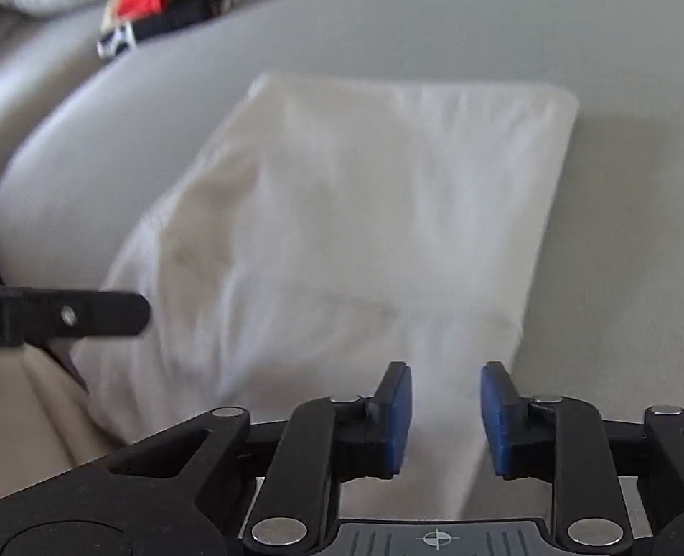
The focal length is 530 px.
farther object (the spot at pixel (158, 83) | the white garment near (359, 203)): spot at pixel (158, 83)
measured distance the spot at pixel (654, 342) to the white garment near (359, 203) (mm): 163
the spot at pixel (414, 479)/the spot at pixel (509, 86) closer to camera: spot at pixel (414, 479)
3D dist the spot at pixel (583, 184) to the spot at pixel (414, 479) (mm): 167
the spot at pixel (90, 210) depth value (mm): 412
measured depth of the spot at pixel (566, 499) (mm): 61
